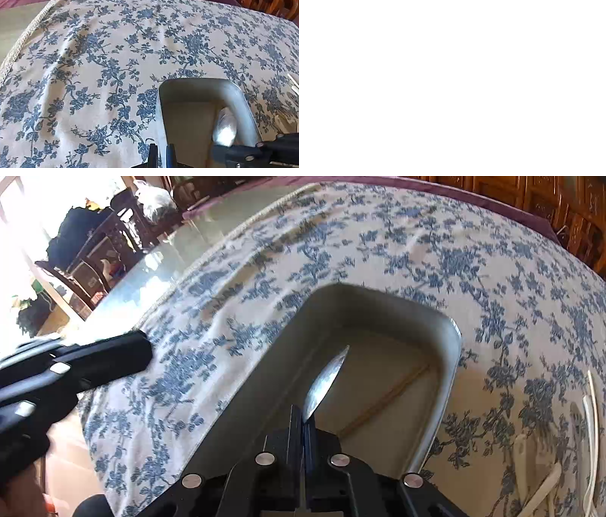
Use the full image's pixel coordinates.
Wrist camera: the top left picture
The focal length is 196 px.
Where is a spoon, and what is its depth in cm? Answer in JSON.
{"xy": [224, 128], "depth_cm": 19.2}
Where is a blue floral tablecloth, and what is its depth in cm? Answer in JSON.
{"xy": [99, 63], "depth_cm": 34.6}
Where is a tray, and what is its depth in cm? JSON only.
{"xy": [239, 98], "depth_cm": 27.3}
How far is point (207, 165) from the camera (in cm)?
24.8
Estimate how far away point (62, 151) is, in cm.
23.2
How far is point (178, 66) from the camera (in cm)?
36.9
